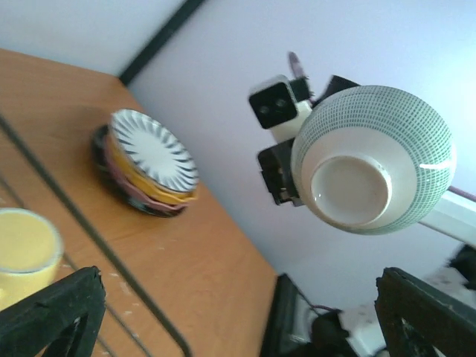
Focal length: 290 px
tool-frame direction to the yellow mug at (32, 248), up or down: down
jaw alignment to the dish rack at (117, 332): left: 0.141 m, down: 0.233 m
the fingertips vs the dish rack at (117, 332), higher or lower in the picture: higher
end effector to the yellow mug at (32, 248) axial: 0.090 m
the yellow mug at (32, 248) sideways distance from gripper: left: 0.145 m
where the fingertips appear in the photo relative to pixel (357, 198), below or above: below
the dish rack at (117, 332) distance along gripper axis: 0.158 m
